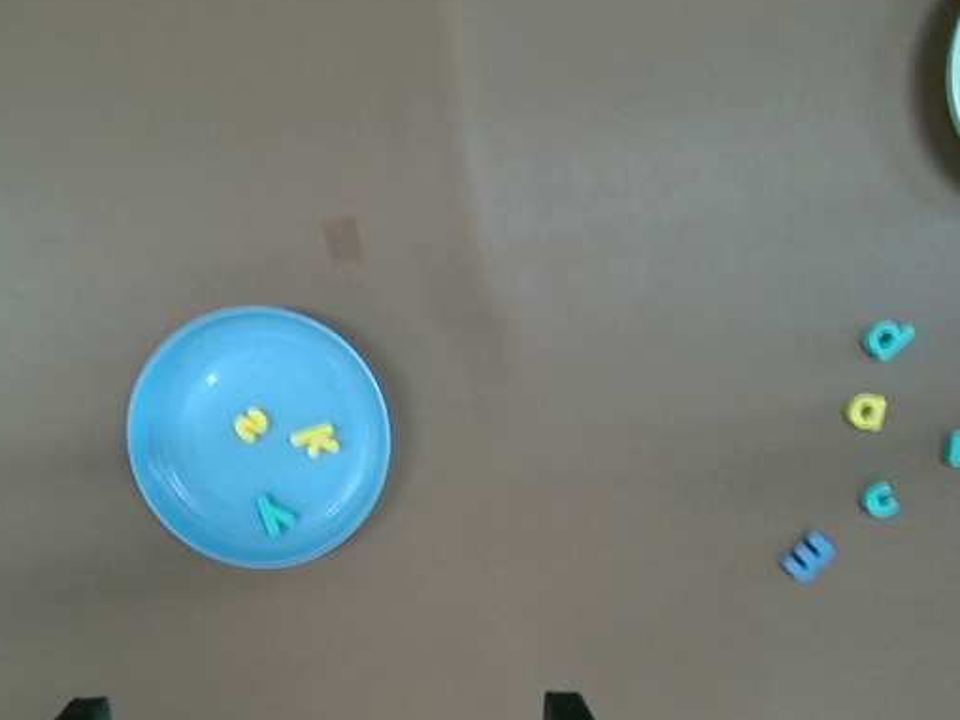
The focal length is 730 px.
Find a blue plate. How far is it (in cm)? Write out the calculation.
Location: (176, 479)
Opposite edges: (127, 437), (391, 437)
Apparent size = 391 - 127 = 264 px
Actual size ~ 19.9 cm
Depth = focal length * actual size / apparent size = 730 * 19.9 / 264 = 55.0 cm
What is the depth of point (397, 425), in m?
0.569
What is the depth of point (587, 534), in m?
0.580
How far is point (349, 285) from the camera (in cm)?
55.1
